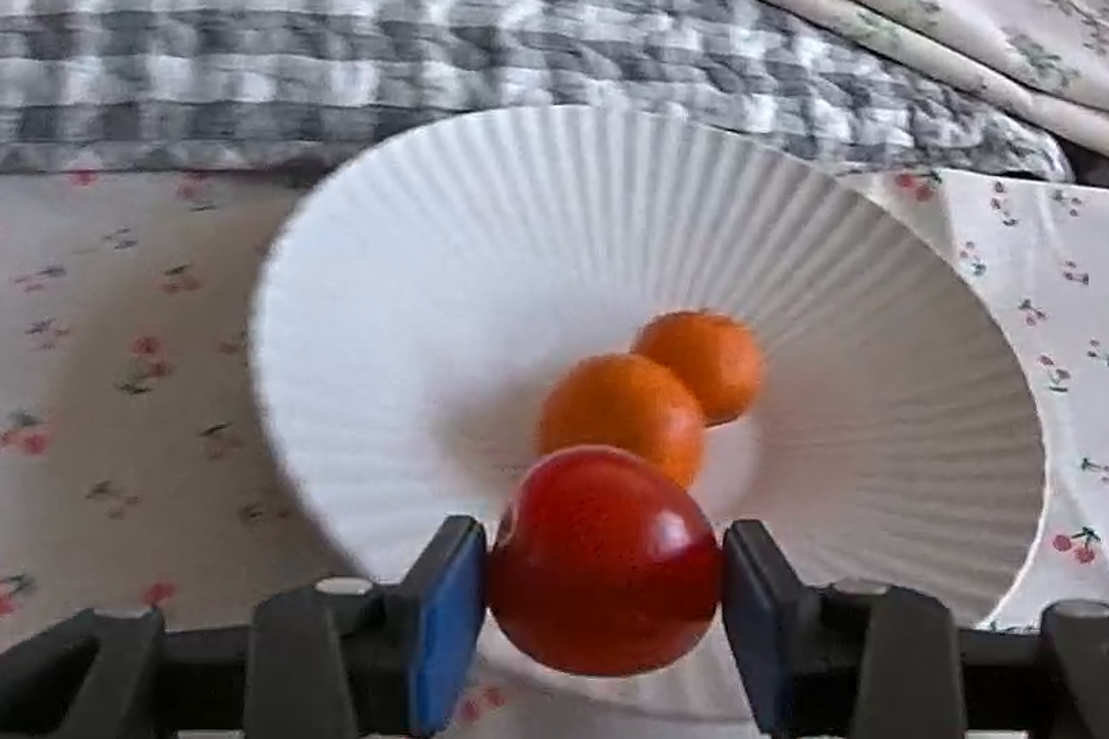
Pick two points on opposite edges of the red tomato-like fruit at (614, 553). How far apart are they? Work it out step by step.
Physical size ≈ 3.3 cm
Edge pixels: (567, 673), (650, 464)
Size in pixels = √((650 - 567)² + (673 - 464)²) = 225 px
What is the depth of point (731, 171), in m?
0.335
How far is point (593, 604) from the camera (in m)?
0.135
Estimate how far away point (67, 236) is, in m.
0.291
